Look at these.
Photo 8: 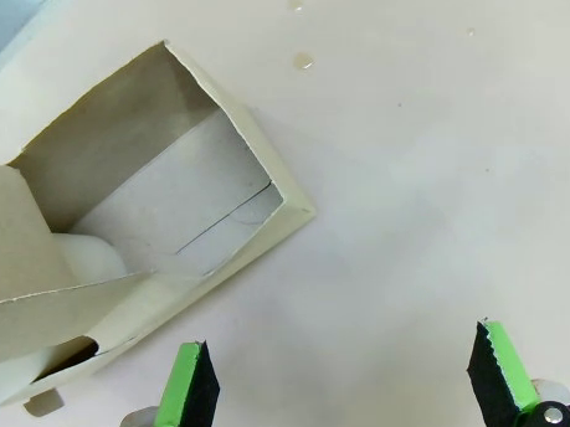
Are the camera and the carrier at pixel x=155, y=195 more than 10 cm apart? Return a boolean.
True
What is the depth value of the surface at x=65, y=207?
The depth is 24.3 cm.
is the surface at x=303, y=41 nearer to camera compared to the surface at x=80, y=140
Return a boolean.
False
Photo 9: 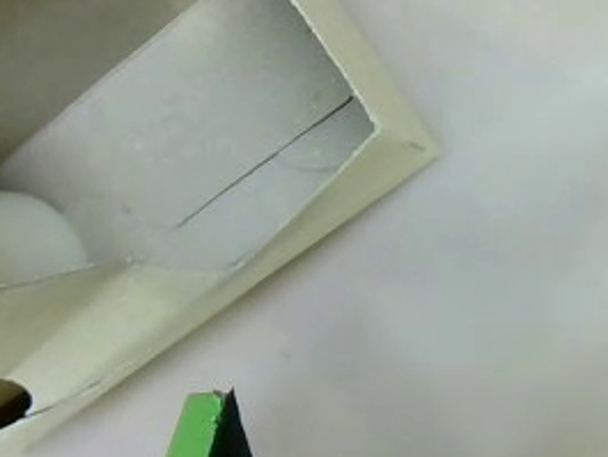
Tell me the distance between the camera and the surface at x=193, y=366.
About 26.0 cm from the camera.
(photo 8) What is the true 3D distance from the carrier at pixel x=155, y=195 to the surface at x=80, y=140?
I'd say 7.1 cm.
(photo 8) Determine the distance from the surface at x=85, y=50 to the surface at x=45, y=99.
I get 4.6 cm.
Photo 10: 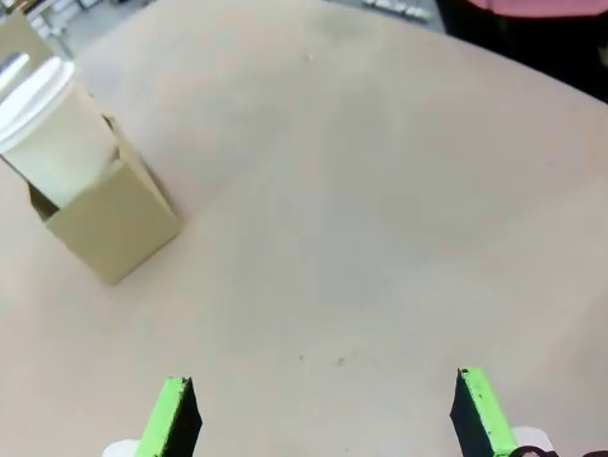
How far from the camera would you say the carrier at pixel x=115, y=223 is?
It's roughly 35.3 cm from the lens.
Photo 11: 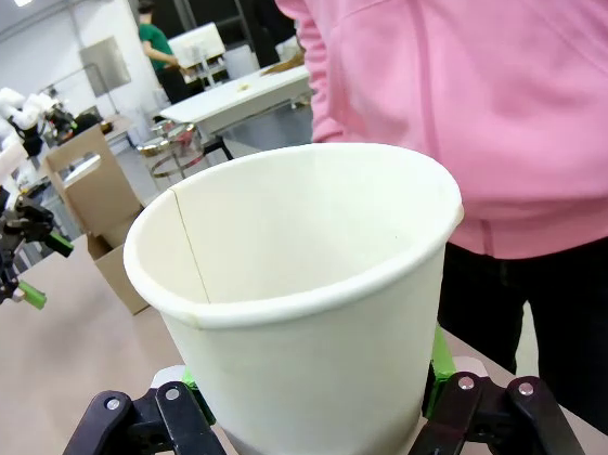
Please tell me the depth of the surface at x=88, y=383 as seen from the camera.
Close to 38.3 cm.
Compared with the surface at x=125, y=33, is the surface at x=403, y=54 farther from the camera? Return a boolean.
False
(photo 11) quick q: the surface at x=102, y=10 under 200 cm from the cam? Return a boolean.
False
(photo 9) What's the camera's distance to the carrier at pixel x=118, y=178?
26.9 cm.
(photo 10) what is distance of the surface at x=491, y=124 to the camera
Depth: 35.6 cm.
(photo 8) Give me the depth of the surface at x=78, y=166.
It's about 21.7 cm away.
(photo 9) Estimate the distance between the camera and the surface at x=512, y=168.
23.2 cm.
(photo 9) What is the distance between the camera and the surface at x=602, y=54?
22.4 cm.
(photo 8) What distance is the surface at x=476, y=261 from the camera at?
Approximately 22.1 cm.
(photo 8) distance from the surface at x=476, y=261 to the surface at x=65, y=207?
The distance is about 23.2 cm.
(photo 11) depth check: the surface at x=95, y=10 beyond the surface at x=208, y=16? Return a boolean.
False
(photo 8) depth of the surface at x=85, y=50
28.8 cm or so.
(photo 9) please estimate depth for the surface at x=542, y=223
That's 22.9 cm.
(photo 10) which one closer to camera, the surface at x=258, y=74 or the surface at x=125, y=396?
The surface at x=125, y=396, it seems.
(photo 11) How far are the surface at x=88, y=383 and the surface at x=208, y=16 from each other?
It comes to 615.6 cm.
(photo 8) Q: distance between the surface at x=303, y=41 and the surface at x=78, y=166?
14.5 cm
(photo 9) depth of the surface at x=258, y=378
The camera is 25.4 cm from the surface at x=258, y=378.
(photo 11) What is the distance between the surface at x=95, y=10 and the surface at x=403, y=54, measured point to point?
It comes to 603.5 cm.
